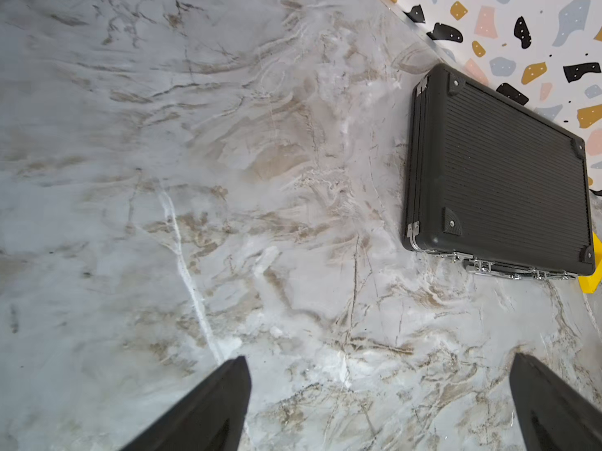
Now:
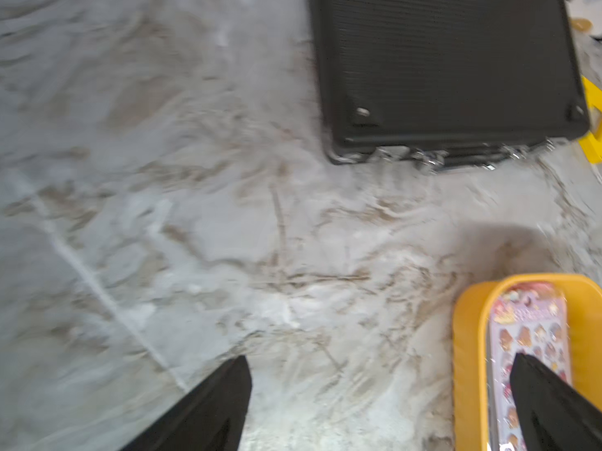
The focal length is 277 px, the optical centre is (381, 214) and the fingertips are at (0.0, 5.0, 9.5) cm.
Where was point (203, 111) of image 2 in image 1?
[318, 180]
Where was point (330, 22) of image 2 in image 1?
[441, 150]
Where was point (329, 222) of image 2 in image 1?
[391, 296]
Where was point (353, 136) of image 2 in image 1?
[440, 239]
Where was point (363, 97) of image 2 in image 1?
[453, 212]
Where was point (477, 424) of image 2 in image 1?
out of view
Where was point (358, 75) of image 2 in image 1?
[452, 194]
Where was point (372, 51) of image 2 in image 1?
[464, 178]
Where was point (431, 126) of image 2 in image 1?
[493, 244]
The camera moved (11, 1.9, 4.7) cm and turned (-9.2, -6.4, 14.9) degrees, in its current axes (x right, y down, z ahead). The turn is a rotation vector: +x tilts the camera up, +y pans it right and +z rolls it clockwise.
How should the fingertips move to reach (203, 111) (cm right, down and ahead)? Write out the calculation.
Match in image 1: (318, 180)
Lens distortion: small
Corrected for the turn = (318, 180) rotated by (9.2, 6.4, -14.9) degrees = (336, 149)
Parallax in x = 336 - 203 = 133 px
Pixels from centre = 336 - 381 = -45 px
Depth = (focal length × move right - pixels from centre × move ahead) / parallax = (277 × 11 - (-45) × 4.7) / 133 = (3047 - (-211.5)) / 133 = 3258.5 / 133 = 24.5 cm
Right of the camera ≈ -15.8 cm
Down from the camera ≈ -8.6 cm
Offset = (right, down, depth) - fingertips = (-15.8, -8.6, 24.5) - (0.0, 5.0, 9.5) = (-15.8, -13.6, 15.0) cm
Between the fingers? no
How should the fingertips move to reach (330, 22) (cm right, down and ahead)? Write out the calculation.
Match in image 1: (441, 150)
Lens distortion: small
Corrected for the turn = (441, 150) rotated by (9.2, 6.4, -14.9) degrees = (452, 80)
Parallax in x = 452 - 330 = 122 px
Pixels from centre = 452 - 381 = 71 px
Depth = (focal length × move right - pixels from centre × move ahead) / parallax = (277 × 11 - 71 × 4.7) / 122 = (3047 - 333.7) / 122 = 2713.3 / 122 = 22.2 cm
Right of the camera ≈ -4.1 cm
Down from the camera ≈ -14.5 cm
Offset = (right, down, depth) - fingertips = (-4.1, -14.5, 22.2) - (0.0, 5.0, 9.5) = (-4.1, -19.5, 12.7) cm
Between the fingers? no
